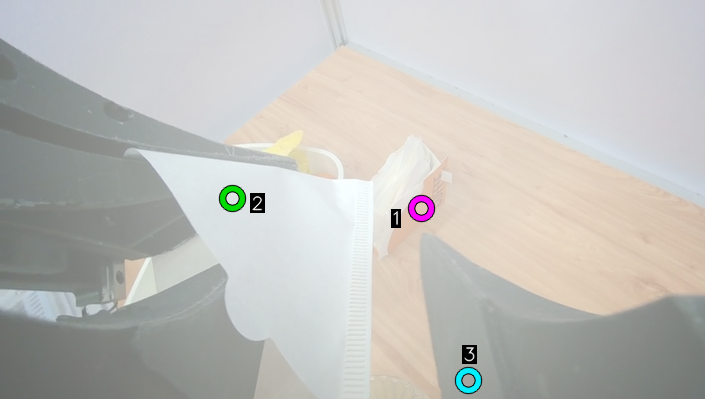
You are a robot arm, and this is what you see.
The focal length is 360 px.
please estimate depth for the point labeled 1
~52.8 centimetres
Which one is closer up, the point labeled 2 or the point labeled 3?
the point labeled 3
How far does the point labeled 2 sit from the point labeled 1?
~43.1 centimetres
